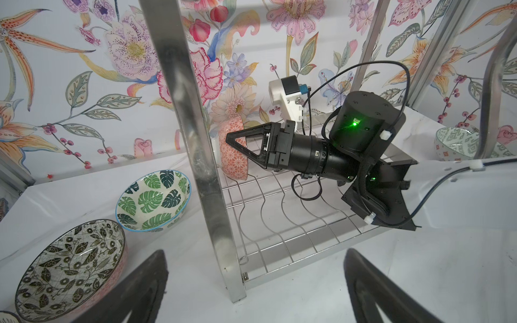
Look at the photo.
left or right to line up w/ the pink-sided bowl at (234, 160)? Tell me briefly. Left, no doubt.
How much more forward travel do the fingers need to be level with the pink-sided bowl at (234, 160)? Roughly is fine. Tell me briefly. The pink-sided bowl at (234, 160): 8 inches.
